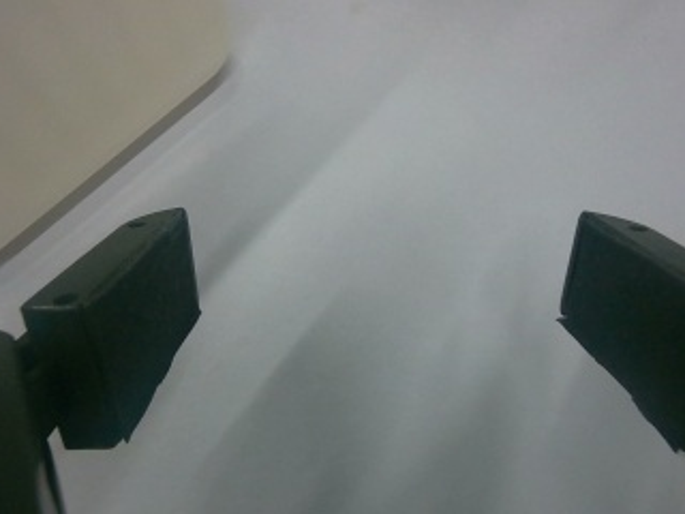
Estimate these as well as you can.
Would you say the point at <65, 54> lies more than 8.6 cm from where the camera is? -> Yes
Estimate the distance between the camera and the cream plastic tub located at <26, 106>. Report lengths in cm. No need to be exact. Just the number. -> 12
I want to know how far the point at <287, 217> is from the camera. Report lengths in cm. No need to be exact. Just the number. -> 15
